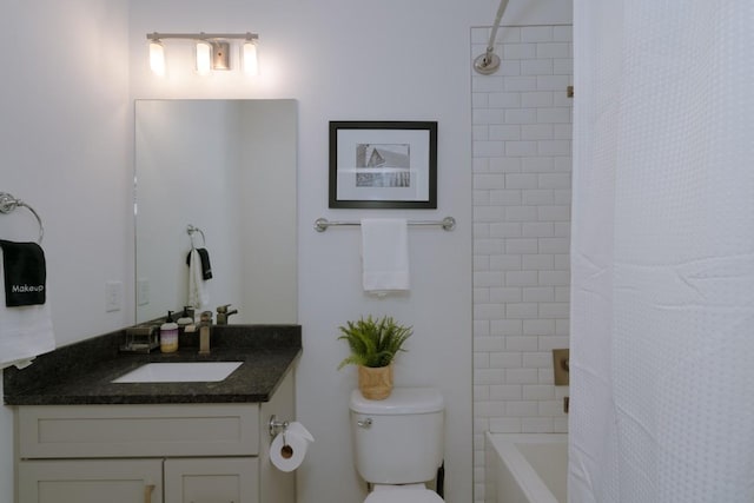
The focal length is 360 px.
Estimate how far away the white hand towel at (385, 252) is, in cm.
157.8
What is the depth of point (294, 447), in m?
1.208
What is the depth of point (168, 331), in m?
1.567
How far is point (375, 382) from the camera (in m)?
1.477
